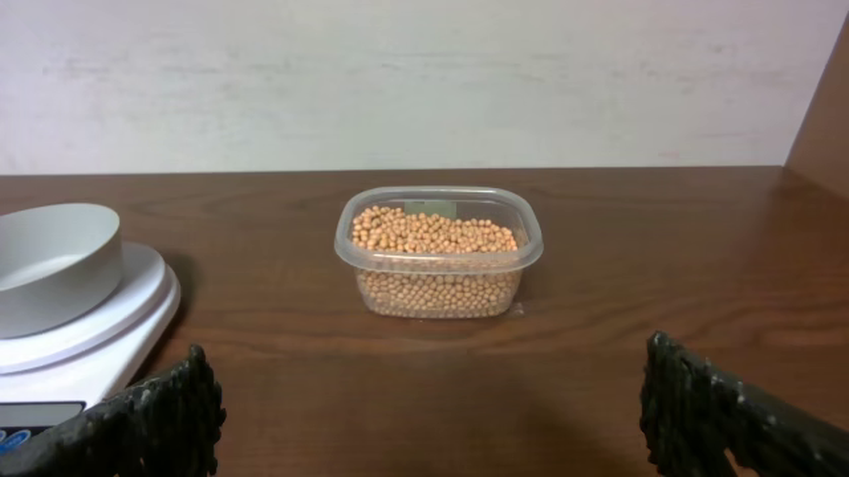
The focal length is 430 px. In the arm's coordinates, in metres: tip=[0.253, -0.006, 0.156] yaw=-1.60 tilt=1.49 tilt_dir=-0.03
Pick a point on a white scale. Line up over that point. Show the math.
White scale: at (69, 365)
Where the gripper would land: below the image
Error right in the image ≈ -0.236 m
Error up in the image ≈ 0.139 m
Image right, in the arm's axes = (cos(yaw), sin(yaw)) = (cos(-1.60), sin(-1.60)) = (-0.029, -1.000)
Image up, in the arm's axes = (-sin(yaw), cos(yaw)) = (1.000, -0.029)
Move = error right × image right + error up × image up = -0.236 × (-0.029, -1.000) + 0.139 × (1.000, -0.029) = (0.146, 0.232) m
Target = tip + move = (0.253, -0.006) + (0.146, 0.232) = (0.399, 0.226) m
Length of the move = √(0.146² + 0.232²) = 0.274 m
Lined up before moving (within 0.02 m)? 0.274 ≥ 0.02, so no
